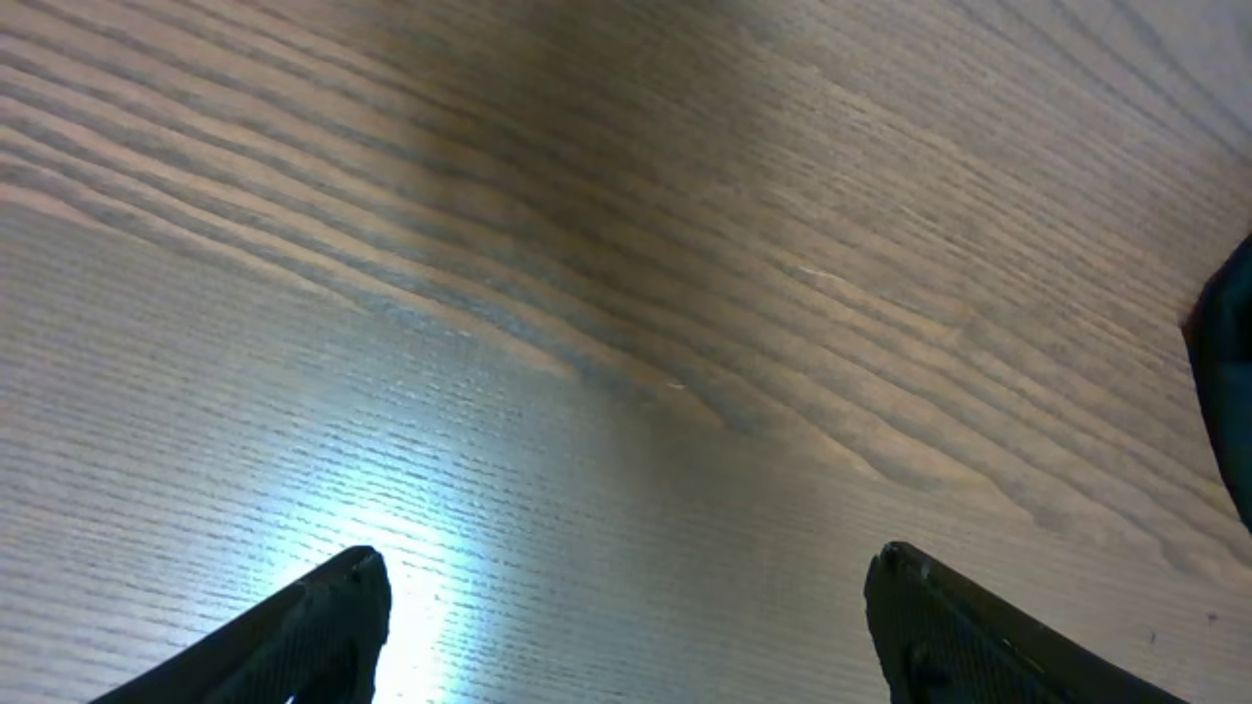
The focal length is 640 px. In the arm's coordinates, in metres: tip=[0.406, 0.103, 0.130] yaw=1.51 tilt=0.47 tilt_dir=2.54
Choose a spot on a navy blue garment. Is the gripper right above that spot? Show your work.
Navy blue garment: at (1219, 325)
Where the gripper would land: (529, 424)
Gap right in the picture ≈ 0.323 m
Gap up in the picture ≈ 0.037 m
Picture right, in the arm's axes = (cos(yaw), sin(yaw)) = (cos(1.51), sin(1.51)) = (0.061, 0.998)
Picture up, in the arm's axes = (-sin(yaw), cos(yaw)) = (-0.998, 0.061)
Move = gap right × picture right + gap up × picture up = 0.323 × (0.061, 0.998) + 0.037 × (-0.998, 0.061) = (-0.017, 0.325) m
Goal = tip + move = (0.406, 0.103) + (-0.017, 0.325) = (0.389, 0.428) m
Distance to move = √((-0.017)² + 0.325²) = 0.325 m
Lined up (within 0.02 m)? 0.325 ≥ 0.02, so no
